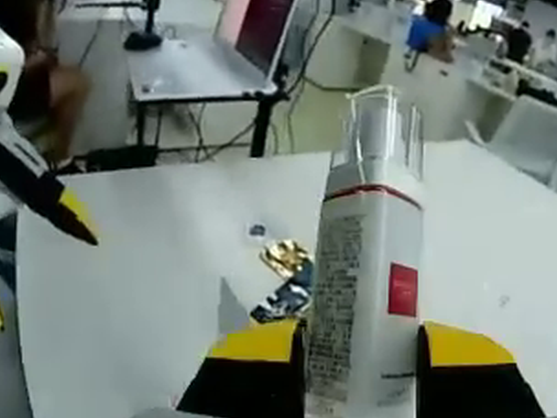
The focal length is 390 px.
If I'm looking through this camera, how far away is the spot at pixel (101,59)? Use a full sentence.
=> Seen from the camera, the spot at pixel (101,59) lies at a depth of 1.608 m.
What's the depth of the spot at pixel (101,61) in this frame? Use a full sentence.
=> The camera depth at the spot at pixel (101,61) is 1.616 m.
Is the spot at pixel (469,286) nearer the camera than the spot at pixel (473,182) is?
=> yes
Range to the spot at pixel (473,241)? Use a full sentence.
=> The distance from the camera to the spot at pixel (473,241) comes out to 0.629 m.
The spot at pixel (250,41) is how far from the spot at pixel (101,59)? Use a full sentence.
=> The 3D distance between the spot at pixel (101,59) and the spot at pixel (250,41) comes to 1.234 m.
